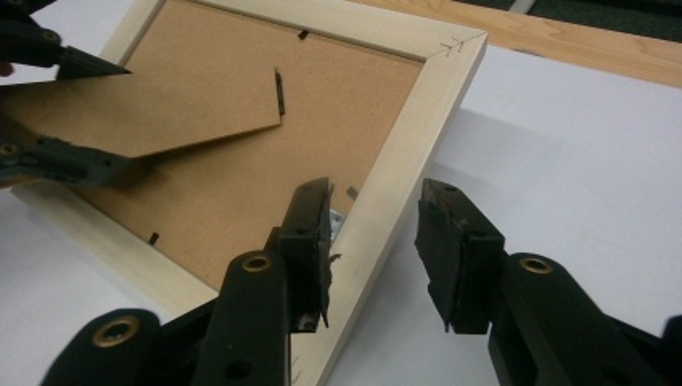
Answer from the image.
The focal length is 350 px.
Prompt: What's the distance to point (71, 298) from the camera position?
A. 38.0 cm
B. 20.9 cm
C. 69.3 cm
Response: B

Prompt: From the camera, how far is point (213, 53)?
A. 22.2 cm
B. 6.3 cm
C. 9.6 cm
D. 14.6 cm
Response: A

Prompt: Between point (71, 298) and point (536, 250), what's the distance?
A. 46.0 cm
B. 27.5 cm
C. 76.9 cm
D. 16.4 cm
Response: B

